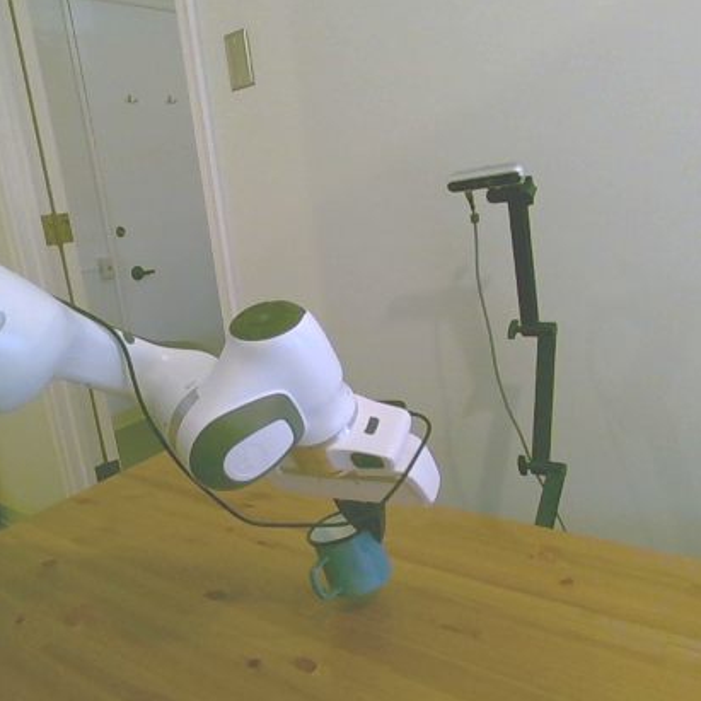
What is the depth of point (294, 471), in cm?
74.4
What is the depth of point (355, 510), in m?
0.761
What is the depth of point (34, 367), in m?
0.470
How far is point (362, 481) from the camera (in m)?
0.701
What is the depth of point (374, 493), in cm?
70.8
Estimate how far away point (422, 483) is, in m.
0.656
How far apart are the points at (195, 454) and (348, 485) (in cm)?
20.6
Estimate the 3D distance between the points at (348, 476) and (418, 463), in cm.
8.4
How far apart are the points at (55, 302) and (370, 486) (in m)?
0.375
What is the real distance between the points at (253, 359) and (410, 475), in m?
0.198
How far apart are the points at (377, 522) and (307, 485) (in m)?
0.092
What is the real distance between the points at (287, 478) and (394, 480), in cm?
13.1
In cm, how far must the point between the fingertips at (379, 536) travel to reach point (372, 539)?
1.3
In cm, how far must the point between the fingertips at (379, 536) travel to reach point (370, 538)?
1.6
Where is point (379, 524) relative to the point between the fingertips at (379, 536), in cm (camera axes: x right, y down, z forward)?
-0.6, -2.2, -3.5
